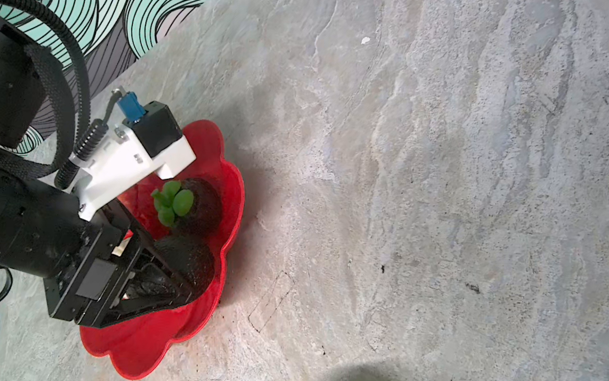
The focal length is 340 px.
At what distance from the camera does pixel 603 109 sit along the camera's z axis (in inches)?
9.52

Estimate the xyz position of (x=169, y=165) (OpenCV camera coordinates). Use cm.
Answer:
(-10.2, -1.7, 24.9)

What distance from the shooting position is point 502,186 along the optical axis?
25.2 cm

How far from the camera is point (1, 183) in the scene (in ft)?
0.594

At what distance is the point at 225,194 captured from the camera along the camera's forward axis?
1.140ft

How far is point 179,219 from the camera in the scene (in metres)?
0.323

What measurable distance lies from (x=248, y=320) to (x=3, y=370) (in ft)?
1.622

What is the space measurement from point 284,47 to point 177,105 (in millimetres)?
179

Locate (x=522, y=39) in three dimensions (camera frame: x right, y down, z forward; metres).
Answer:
(0.158, -0.104, 0.283)

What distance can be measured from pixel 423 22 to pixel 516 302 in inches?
9.14

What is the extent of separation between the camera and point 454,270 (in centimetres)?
24.6

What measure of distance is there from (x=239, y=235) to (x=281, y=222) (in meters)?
0.050

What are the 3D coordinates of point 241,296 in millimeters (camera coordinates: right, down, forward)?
(-61, 95, 319)

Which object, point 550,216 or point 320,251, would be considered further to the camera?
point 320,251

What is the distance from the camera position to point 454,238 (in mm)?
254

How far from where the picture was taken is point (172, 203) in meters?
0.322

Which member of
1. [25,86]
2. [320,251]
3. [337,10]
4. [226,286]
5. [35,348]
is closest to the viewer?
[25,86]

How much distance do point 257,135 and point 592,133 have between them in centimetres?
27.4

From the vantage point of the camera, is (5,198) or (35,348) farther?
(35,348)

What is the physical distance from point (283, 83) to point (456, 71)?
0.572ft

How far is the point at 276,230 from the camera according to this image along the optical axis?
326mm

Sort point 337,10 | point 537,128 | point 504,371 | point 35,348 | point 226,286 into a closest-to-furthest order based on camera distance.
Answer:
point 504,371
point 537,128
point 226,286
point 337,10
point 35,348
